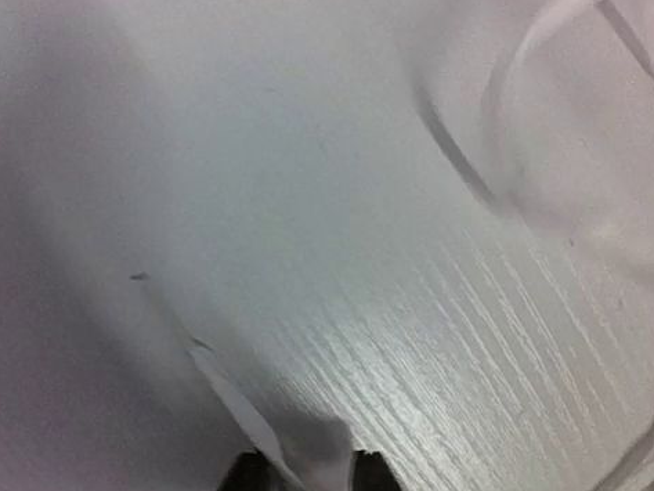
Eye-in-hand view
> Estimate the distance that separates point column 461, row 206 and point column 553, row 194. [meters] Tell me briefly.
About 0.029 m, straight-line.
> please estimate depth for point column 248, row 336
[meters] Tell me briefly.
The depth is 0.098 m.
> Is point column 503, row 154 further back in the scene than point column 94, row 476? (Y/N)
Y
